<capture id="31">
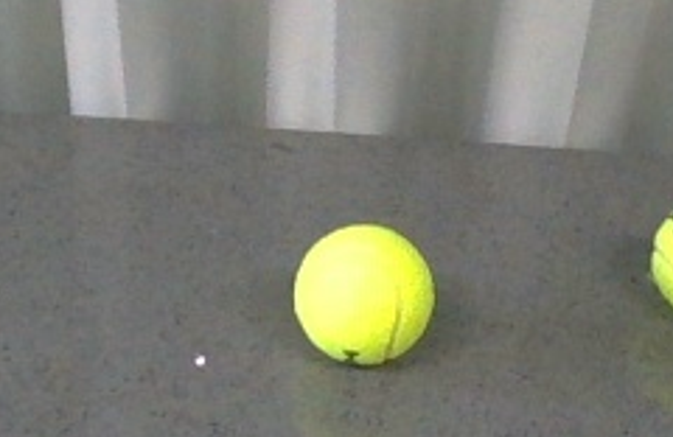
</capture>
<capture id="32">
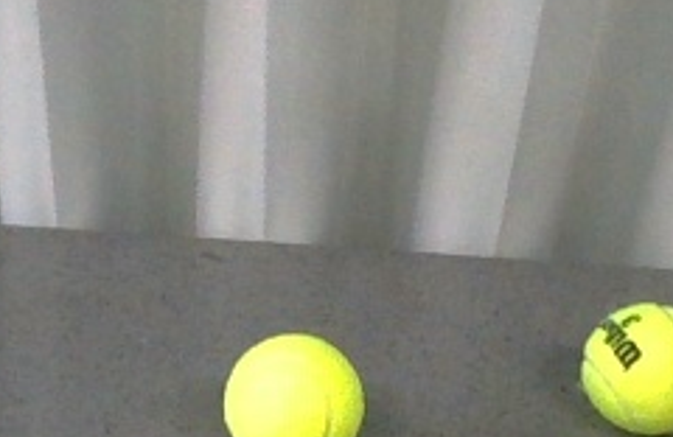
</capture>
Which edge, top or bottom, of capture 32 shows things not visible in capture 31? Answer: top
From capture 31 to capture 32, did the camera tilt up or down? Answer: up
